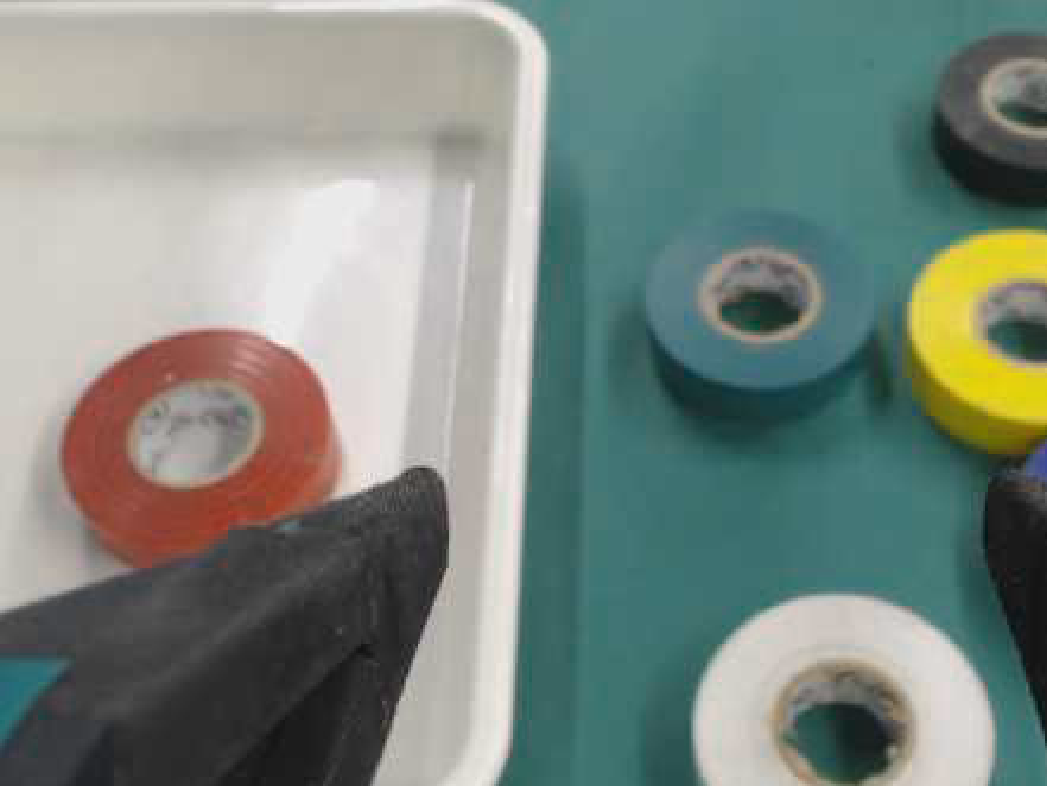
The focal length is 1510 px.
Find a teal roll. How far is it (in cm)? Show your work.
Location: (760, 300)
Edges: (646, 314), (872, 314)
Size in pixels = 872 − 646 = 226 px
True size ≈ 6.9 cm
Distance = focal length × true size / size in pixels = 1510 × 6.9 / 226 = 46.1 cm
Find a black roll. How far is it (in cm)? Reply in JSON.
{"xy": [1036, 110], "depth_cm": 53.5}
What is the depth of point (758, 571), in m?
0.434
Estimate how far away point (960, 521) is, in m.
0.444
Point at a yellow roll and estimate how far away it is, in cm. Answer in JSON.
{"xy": [998, 400], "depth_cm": 44.5}
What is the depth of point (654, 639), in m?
0.421
